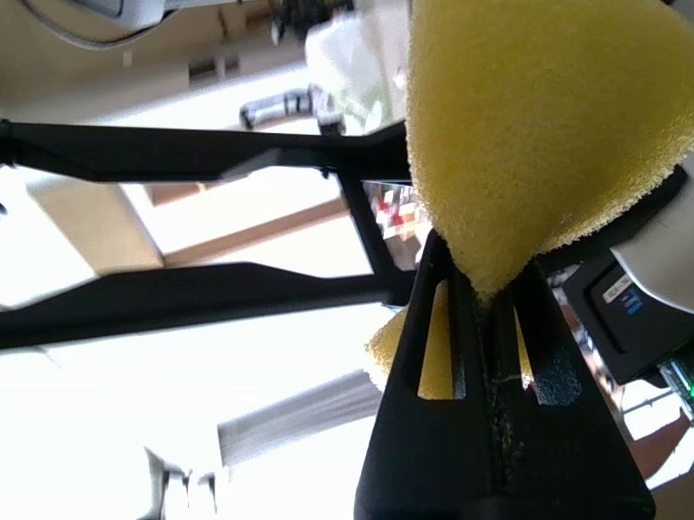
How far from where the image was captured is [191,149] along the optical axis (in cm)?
22.1

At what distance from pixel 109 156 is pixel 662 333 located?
16.69 inches

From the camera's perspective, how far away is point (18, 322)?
162 millimetres

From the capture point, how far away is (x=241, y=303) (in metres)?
0.186

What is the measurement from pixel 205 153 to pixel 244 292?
0.066 metres

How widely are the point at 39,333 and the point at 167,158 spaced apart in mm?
81

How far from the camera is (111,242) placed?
440.3cm

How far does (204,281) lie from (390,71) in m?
1.587

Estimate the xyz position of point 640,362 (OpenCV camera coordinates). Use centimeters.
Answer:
(25.9, 9.1, 44.5)

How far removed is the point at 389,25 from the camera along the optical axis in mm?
1522

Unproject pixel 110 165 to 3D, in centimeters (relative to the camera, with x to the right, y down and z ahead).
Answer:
(-8.4, -3.4, 20.8)

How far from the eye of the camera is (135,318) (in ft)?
0.565

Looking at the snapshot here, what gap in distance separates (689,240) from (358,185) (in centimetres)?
14.9

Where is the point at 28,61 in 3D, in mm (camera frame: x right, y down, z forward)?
(-2172, -1373, 4038)

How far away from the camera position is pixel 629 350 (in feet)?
1.501

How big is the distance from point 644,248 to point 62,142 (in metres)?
0.237

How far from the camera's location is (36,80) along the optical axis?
4110 millimetres

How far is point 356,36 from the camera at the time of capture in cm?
179.1
